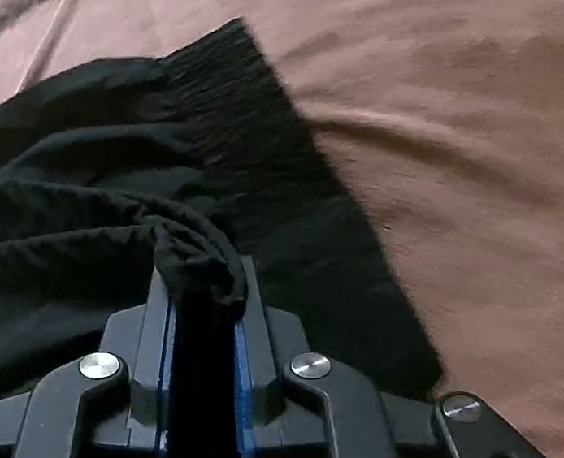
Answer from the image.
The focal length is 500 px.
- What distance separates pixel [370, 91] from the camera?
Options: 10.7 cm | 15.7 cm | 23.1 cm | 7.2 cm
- 23.1 cm
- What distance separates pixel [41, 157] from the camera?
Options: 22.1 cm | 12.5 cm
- 22.1 cm
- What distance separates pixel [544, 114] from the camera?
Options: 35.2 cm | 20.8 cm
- 20.8 cm
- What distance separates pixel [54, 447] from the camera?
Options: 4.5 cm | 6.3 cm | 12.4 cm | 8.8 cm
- 6.3 cm
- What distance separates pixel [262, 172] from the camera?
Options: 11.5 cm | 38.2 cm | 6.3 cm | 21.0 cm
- 21.0 cm
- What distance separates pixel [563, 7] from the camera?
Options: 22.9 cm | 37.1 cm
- 22.9 cm
